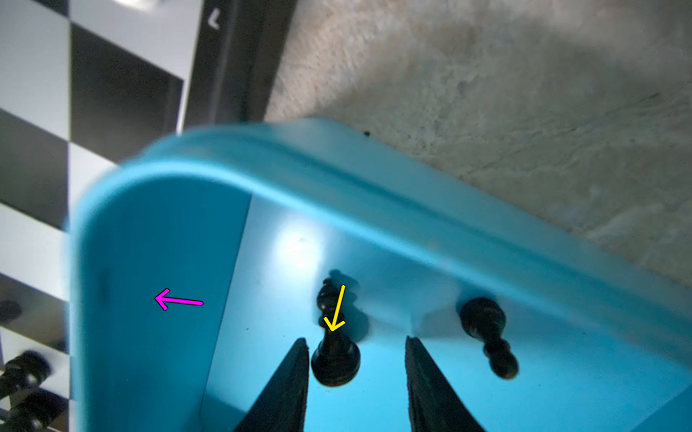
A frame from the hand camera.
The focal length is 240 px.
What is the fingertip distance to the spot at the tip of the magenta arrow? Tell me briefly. I'd put it at 2.7 in.
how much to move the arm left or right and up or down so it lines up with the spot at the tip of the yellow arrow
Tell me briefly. Roughly 0.3 in to the left and 0.2 in up.
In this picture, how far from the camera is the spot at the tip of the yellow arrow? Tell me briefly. That's 3.7 in.
